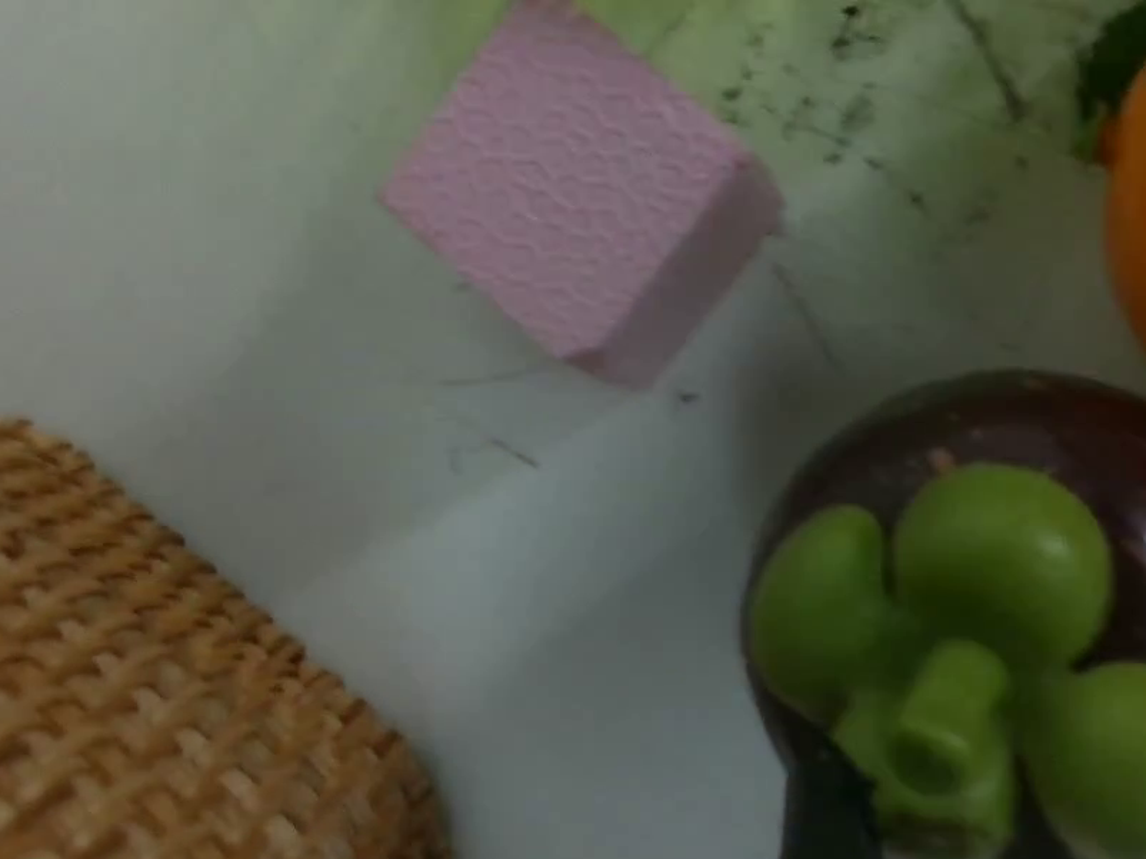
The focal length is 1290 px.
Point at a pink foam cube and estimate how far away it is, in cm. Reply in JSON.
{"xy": [578, 183], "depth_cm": 14.4}
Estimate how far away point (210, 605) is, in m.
0.182
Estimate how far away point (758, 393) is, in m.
0.176
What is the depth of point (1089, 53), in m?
0.157
